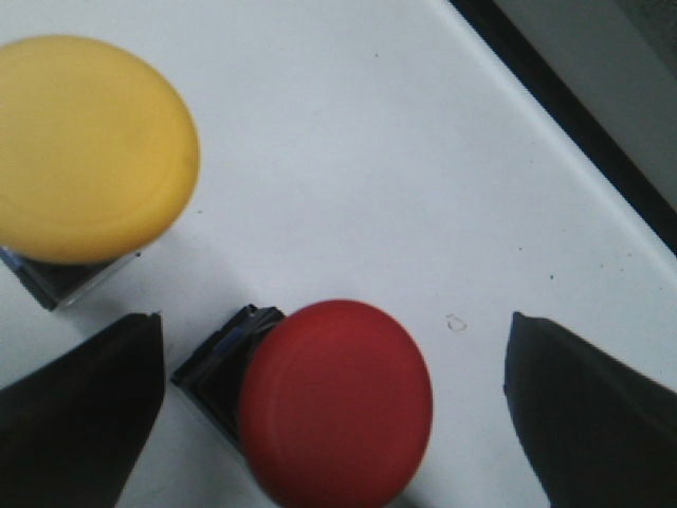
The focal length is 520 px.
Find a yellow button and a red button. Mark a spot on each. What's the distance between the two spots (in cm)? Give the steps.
Yellow button: at (99, 150), depth ~ 8.4 cm
Red button: at (336, 396), depth ~ 9.3 cm
Difference across the image ~ 5.7 cm
Depth difference = 9.3 - 8.4 = 0.9 cm
Distance = sqrt(difference across the image**2 + depth difference**2) = sqrt(5.7**2 + 0.9**2) = 5.8 cm
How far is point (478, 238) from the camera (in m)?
0.21
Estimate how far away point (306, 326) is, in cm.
9.4
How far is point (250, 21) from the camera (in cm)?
19.0
